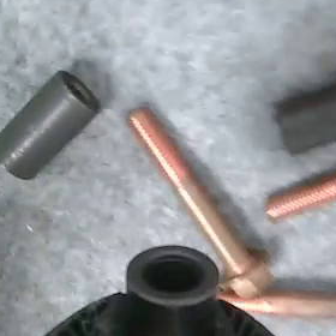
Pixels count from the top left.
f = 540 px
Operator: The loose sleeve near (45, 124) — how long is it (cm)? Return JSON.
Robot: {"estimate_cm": 3.7}
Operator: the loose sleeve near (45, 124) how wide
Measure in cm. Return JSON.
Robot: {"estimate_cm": 1.7}
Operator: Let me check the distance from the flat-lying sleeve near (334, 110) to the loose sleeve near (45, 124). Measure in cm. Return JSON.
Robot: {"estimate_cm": 8.9}
